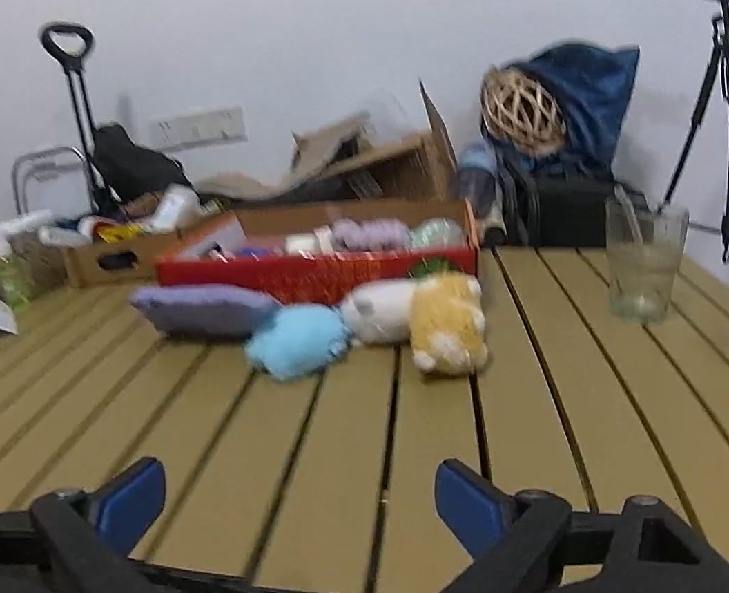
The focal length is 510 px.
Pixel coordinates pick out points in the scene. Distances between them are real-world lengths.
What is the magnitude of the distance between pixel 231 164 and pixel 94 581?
4.225ft

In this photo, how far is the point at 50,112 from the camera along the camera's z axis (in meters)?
1.206

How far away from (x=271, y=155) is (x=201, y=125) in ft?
0.661

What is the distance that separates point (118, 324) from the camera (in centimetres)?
54.9

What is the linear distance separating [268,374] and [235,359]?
0.045m

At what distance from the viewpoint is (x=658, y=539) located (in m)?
0.079

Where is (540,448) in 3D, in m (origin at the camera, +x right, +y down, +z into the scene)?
(0.111, 0.091, 0.297)

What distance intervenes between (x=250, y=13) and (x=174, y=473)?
1.155 m

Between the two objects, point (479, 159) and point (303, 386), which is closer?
point (303, 386)

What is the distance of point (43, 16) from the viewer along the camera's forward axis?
1101 millimetres

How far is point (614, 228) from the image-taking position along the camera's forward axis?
439 millimetres

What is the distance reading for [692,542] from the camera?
0.234 ft

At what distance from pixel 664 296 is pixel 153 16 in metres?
1.286

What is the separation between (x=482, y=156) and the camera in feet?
2.737

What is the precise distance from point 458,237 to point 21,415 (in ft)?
1.584

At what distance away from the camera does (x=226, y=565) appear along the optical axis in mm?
225

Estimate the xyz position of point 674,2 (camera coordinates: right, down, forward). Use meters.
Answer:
(0.816, -0.767, 0.983)

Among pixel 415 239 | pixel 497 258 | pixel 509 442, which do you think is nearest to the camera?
pixel 509 442

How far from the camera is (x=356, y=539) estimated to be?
0.241 meters

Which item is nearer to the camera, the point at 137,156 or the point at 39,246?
the point at 39,246

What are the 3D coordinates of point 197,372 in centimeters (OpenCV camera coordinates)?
(-14.4, 6.4, 42.3)

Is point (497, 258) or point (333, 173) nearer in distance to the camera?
point (497, 258)

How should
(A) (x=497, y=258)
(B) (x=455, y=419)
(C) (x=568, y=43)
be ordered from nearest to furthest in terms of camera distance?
(B) (x=455, y=419) → (A) (x=497, y=258) → (C) (x=568, y=43)
